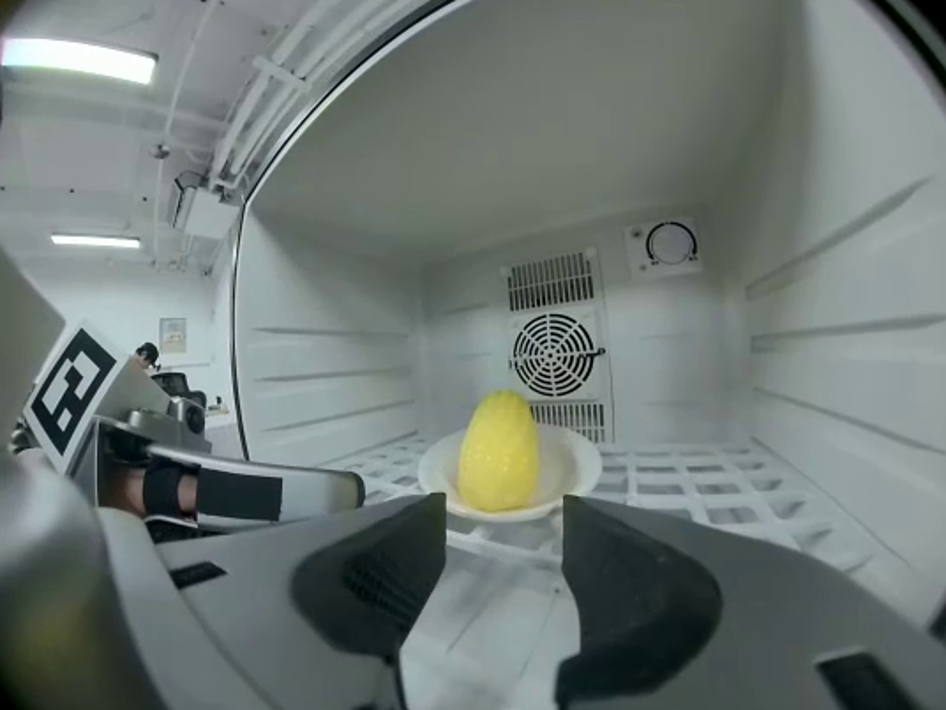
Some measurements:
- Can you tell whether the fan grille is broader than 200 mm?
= Nope.
